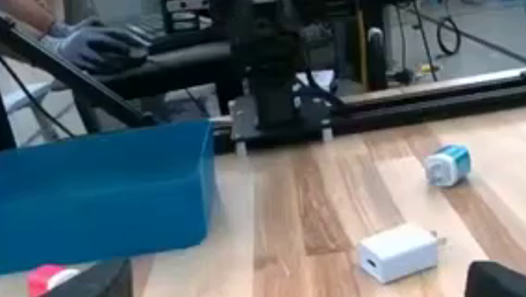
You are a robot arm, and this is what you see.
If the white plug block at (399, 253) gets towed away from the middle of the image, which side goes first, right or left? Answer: right
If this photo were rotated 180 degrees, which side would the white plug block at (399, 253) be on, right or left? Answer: left
